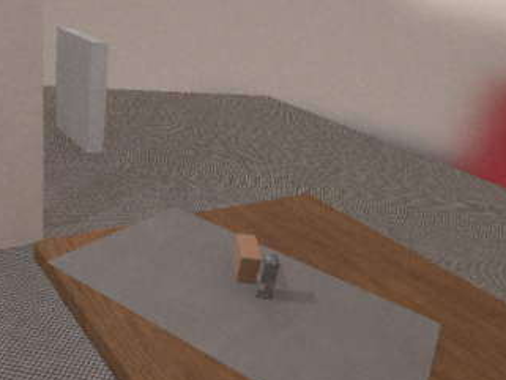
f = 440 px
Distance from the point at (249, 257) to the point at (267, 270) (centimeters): 3.7 cm
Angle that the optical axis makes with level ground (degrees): 21 degrees
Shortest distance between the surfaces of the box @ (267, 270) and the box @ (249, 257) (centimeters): 0.7 cm
